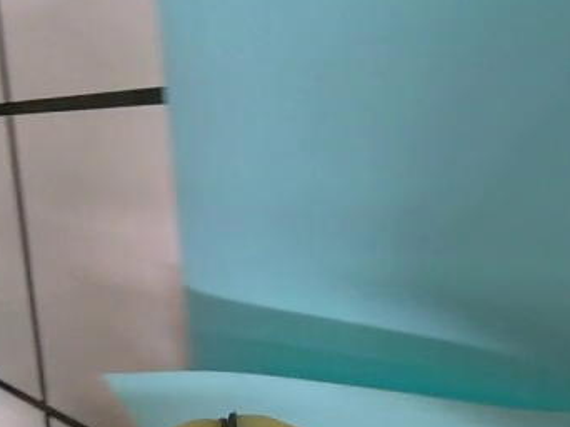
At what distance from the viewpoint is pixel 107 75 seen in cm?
16.3

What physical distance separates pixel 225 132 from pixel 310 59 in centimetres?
2.7

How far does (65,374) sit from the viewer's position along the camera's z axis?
20.3 cm

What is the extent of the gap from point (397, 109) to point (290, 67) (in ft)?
0.079

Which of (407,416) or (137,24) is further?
(137,24)

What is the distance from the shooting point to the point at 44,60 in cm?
18.0

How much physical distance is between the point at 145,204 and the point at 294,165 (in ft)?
0.160

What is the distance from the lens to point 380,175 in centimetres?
11.8

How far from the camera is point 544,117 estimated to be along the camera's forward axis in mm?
99

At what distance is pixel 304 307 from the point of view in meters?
0.135

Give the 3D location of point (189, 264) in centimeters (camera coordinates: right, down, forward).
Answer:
(-2.3, 1.2, 15.5)

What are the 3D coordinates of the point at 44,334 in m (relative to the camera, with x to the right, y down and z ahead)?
(-0.078, 0.039, 0.208)

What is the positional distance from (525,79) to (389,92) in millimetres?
23

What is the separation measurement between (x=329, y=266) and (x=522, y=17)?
0.055m

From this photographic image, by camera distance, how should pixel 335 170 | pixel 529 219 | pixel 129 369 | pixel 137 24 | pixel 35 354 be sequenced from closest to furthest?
pixel 529 219 → pixel 335 170 → pixel 137 24 → pixel 129 369 → pixel 35 354

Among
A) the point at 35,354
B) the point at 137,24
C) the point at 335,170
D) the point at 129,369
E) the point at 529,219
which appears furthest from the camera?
the point at 35,354

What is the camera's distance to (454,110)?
10.8 cm

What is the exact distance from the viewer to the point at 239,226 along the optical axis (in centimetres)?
14.3

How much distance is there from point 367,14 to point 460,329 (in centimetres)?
5.6

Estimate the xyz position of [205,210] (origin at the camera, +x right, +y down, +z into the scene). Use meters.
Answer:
(-0.018, -0.001, 0.148)

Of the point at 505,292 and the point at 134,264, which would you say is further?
the point at 134,264

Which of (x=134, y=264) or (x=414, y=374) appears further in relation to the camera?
(x=134, y=264)

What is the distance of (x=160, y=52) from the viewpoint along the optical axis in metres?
0.149
